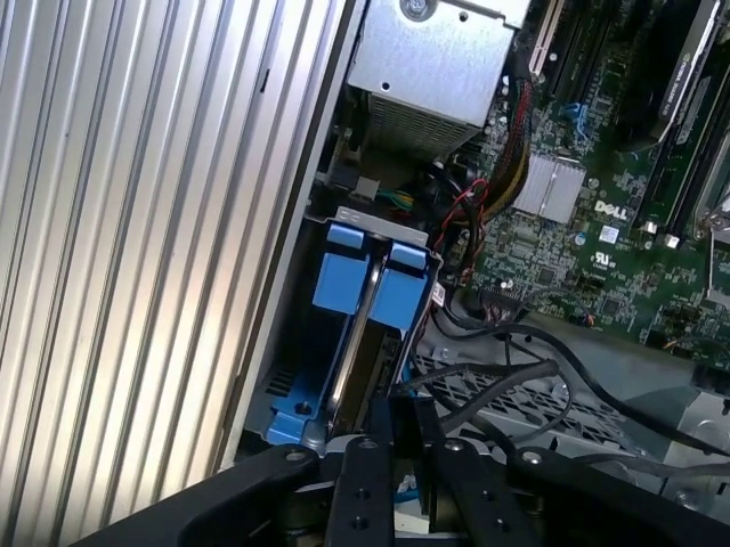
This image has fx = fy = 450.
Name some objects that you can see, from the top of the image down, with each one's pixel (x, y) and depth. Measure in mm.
silver metal power supply: [430, 70], 190 mm
ribbed metal panel: [151, 150], 358 mm
silver heatsink: [552, 187], 332 mm
green motherboard: [613, 252], 345 mm

